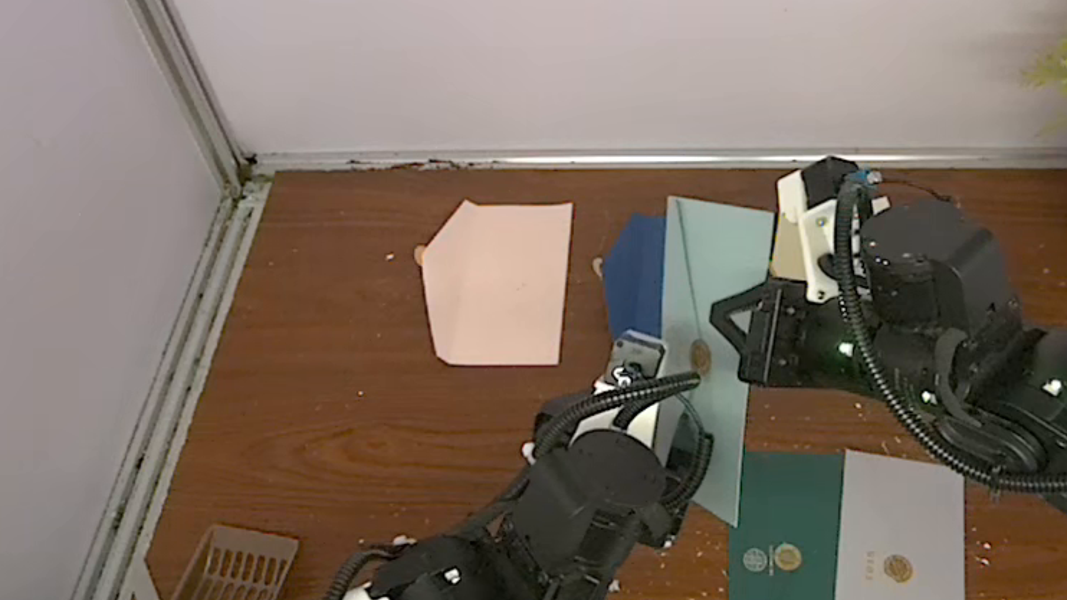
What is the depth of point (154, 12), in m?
1.074
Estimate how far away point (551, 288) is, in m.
1.116
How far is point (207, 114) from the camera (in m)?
1.182
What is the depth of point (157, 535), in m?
0.952
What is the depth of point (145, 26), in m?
1.082
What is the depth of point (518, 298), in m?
1.111
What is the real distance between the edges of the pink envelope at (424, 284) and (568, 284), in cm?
15.4
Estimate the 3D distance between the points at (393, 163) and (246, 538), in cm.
50.7
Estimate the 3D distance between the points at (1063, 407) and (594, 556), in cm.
25.8
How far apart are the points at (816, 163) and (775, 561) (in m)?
0.416
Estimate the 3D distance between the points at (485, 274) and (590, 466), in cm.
59.3
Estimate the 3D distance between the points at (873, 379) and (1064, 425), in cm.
9.5
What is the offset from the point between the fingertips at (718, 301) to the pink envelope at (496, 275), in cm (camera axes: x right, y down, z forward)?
-22.0, -1.0, 40.1
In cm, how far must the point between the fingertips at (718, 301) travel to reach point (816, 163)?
12.6
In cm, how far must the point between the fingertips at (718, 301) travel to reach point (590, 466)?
19.8
